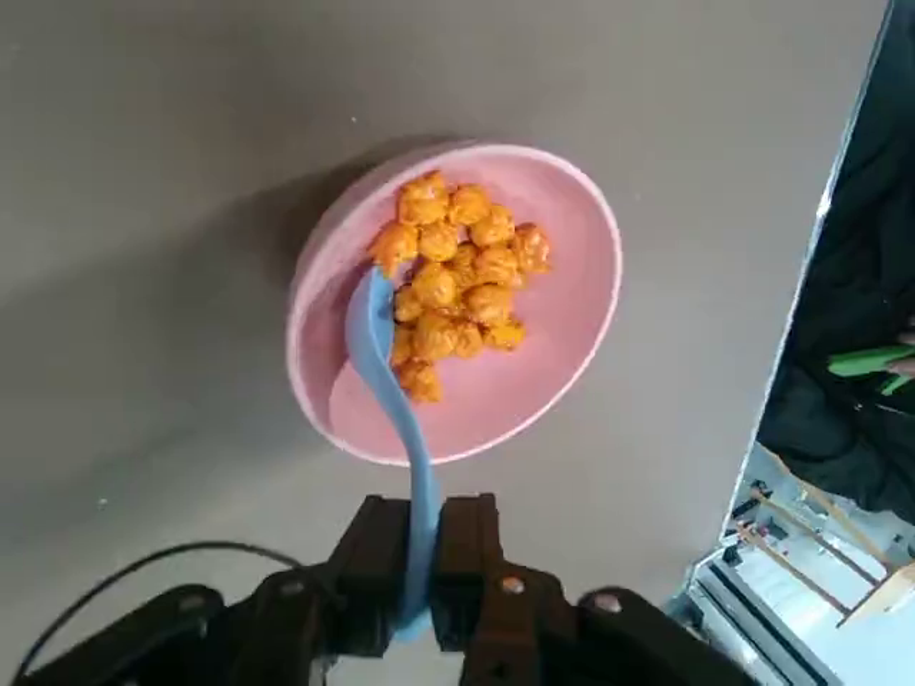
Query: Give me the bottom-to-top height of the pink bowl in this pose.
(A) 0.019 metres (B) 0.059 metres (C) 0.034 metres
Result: (B) 0.059 metres
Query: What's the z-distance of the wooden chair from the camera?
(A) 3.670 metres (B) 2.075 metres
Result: (B) 2.075 metres
